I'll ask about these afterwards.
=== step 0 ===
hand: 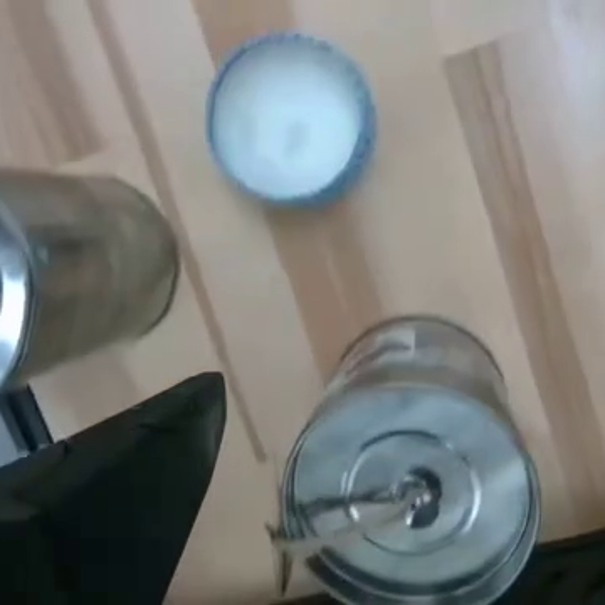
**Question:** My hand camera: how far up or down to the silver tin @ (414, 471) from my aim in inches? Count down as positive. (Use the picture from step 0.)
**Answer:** +1.8

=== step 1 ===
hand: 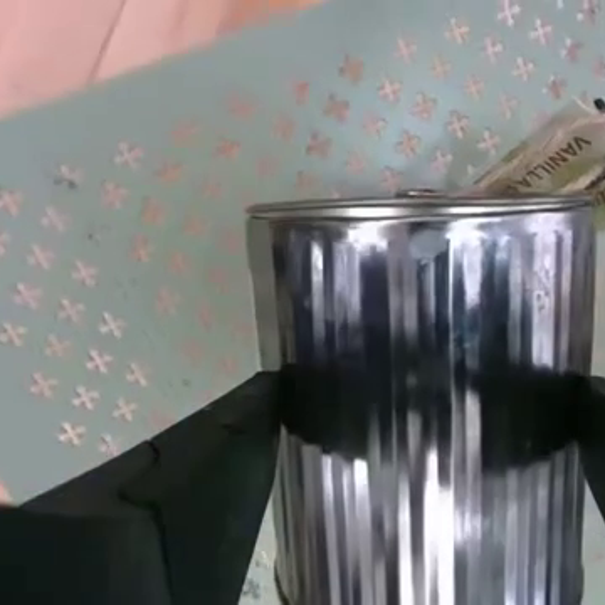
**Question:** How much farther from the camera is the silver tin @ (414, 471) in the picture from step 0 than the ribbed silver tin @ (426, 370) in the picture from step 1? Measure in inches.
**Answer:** 2.8

